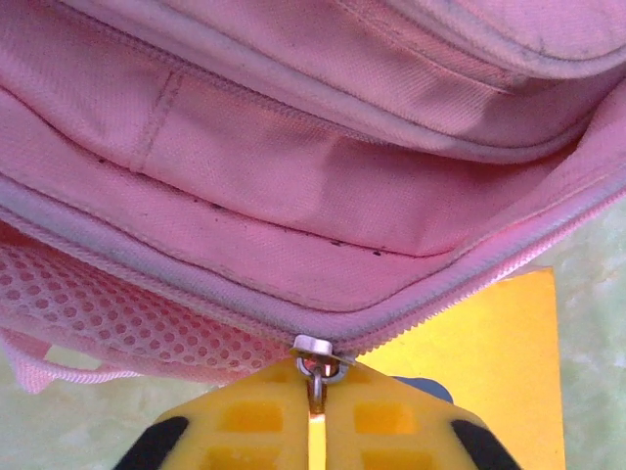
What's the range from the camera to the spot at <392, 186>? No need to be exact.
~0.11 m
Based on this photo, what's the distance between the spot at <545, 448> and the spot at <439, 180>? No need to be exact.
~0.15 m
what depth is the spot at <282, 435> at
No need to be exact.
~0.06 m
Less than 0.04 m between the lens and the spot at <413, 305>?
no
